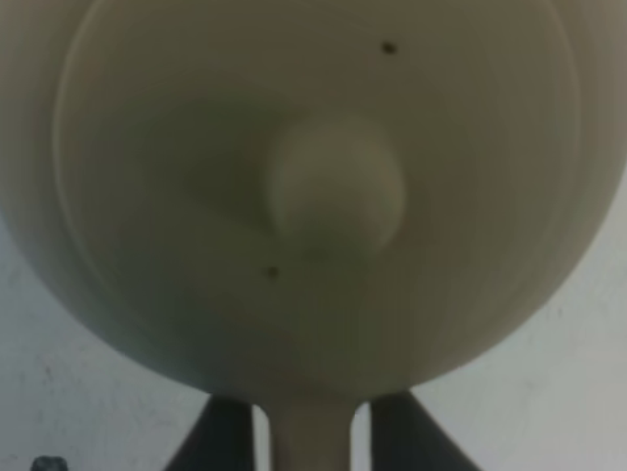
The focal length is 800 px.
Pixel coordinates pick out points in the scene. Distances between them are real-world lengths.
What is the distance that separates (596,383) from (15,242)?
4.92 inches

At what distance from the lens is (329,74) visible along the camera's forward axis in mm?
85

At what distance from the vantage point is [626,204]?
0.166 m

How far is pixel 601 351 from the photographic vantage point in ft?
0.581

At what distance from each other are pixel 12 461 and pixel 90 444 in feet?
0.053

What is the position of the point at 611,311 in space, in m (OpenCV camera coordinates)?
(0.063, 0.016, 0.174)

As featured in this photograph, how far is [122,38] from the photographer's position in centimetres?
8.5

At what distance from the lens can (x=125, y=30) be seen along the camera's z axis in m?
0.085

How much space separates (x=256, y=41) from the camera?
83 millimetres

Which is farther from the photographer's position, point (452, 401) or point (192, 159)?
point (452, 401)

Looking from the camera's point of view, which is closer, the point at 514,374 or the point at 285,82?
the point at 285,82

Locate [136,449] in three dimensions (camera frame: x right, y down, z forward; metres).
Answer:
(-0.038, 0.045, 0.171)

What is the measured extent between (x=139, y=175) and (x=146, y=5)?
0.019 metres

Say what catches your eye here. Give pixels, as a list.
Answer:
- knobbed lid (334,184)
- loop handle (312,461)

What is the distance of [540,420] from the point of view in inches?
7.12

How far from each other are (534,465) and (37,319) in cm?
11.3

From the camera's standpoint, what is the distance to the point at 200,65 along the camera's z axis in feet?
0.277
